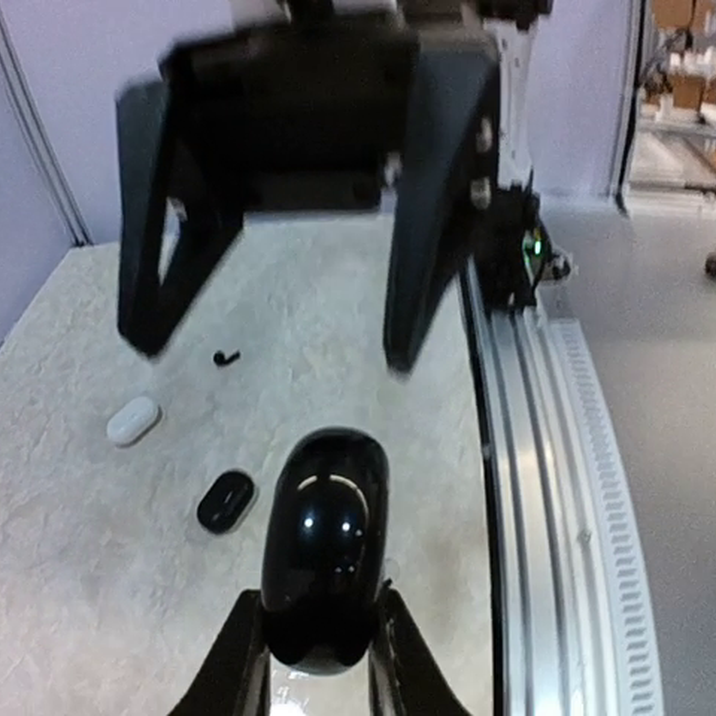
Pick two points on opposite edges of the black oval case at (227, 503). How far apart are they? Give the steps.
Actual size ~ 3.8 cm
Edges: (210, 490), (242, 514)
Size in pixels = sqrt((242 - 210)**2 + (514 - 490)**2) = 40 px
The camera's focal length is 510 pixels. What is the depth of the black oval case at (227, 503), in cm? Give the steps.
Depth = focal length * actual size / size in pixels = 510 * 3.8 / 40 = 48.5 cm
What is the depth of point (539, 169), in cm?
75.6
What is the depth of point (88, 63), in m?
0.707
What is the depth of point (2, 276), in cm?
74.7
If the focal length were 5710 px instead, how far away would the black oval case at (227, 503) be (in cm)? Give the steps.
Depth = focal length * actual size / size in pixels = 5710 * 3.8 / 40 = 542.5 cm
